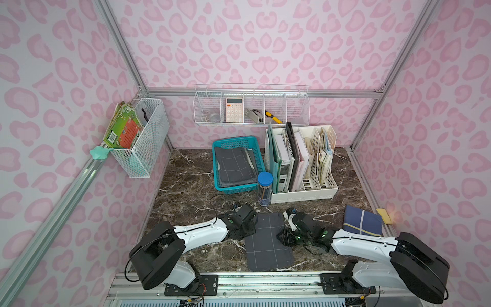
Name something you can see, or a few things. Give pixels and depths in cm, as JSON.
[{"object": "beige grey folded pillowcase", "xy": [250, 153], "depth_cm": 115.6}, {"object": "pink white book", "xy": [302, 150], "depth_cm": 87.3}, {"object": "teal plastic basket", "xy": [223, 142], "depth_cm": 114.0}, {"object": "yellow sponge", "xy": [382, 212], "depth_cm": 97.9}, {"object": "blue lid pencil jar", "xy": [265, 179], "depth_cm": 82.7}, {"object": "black folder", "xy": [294, 147], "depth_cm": 80.3}]
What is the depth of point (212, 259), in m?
0.82
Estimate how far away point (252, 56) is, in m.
0.87
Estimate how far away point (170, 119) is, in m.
1.11
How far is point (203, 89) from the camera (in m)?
0.95
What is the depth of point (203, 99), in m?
0.98
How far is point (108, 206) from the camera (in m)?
0.75
